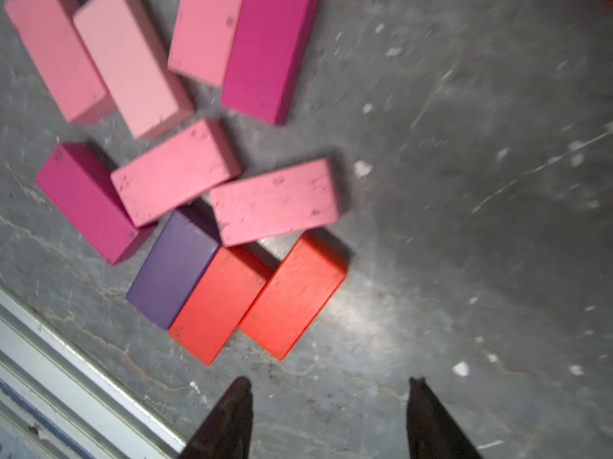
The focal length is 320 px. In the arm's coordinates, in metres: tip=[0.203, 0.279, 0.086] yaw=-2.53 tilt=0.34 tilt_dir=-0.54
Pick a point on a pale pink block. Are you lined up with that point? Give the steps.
Pale pink block: pixel (285, 201)
Where the gripper would land: (356, 289)
Error right in the picture ≈ -0.034 m
Error up in the picture ≈ 0.046 m
Picture right, in the arm's axes = (cos(yaw), sin(yaw)) = (cos(-2.53), sin(-2.53)) = (-0.819, -0.574)
Picture up, in the arm's axes = (-sin(yaw), cos(yaw)) = (0.574, -0.819)
Move = error right × picture right + error up × picture up = -0.034 × (-0.819, -0.574) + 0.046 × (0.574, -0.819) = (0.054, -0.018) m
Target = tip + move = (0.203, 0.279) + (0.054, -0.018) = (0.257, 0.261) m
Length of the move = √(0.054² + (-0.018)²) = 0.057 m
Lined up (within 0.02 m)? 0.057 ≥ 0.02, so no
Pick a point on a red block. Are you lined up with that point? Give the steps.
Red block: pixel (235, 277)
Where the gripper would land: (356, 289)
Error right in the picture ≈ -0.061 m
Error up in the picture ≈ 0.009 m
Picture right, in the arm's axes = (cos(yaw), sin(yaw)) = (cos(-2.53), sin(-2.53)) = (-0.819, -0.574)
Picture up, in the arm's axes = (-sin(yaw), cos(yaw)) = (0.574, -0.819)
Move = error right × picture right + error up × picture up = -0.061 × (-0.819, -0.574) + 0.009 × (0.574, -0.819) = (0.055, 0.028) m
Target = tip + move = (0.203, 0.279) + (0.055, 0.028) = (0.258, 0.307) m
Length of the move = √(0.055² + 0.028²) = 0.062 m
Lined up (within 0.02 m)? 0.062 ≥ 0.02, so no
